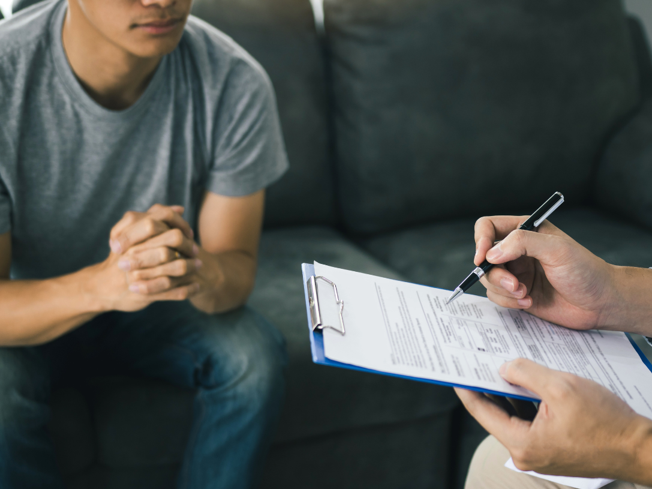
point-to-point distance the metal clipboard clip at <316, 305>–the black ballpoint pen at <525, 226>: 19.8 cm
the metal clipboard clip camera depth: 57.8 cm
